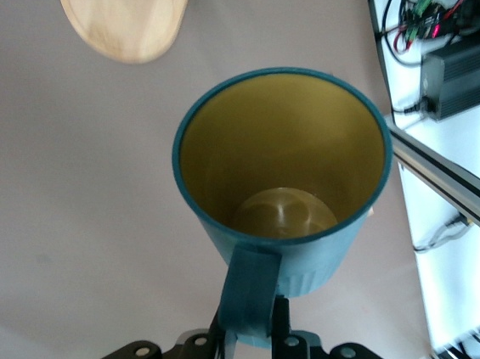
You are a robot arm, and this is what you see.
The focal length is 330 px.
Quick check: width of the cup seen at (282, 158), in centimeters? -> 7.3 centimeters.
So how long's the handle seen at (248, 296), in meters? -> 0.029 meters.
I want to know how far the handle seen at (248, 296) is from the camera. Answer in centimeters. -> 11.2 centimeters.
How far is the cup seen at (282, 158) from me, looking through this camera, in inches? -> 7.5 inches.
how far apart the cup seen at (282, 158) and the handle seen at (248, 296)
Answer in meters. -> 0.099 meters.
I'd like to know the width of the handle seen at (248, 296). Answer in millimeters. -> 18 millimeters.
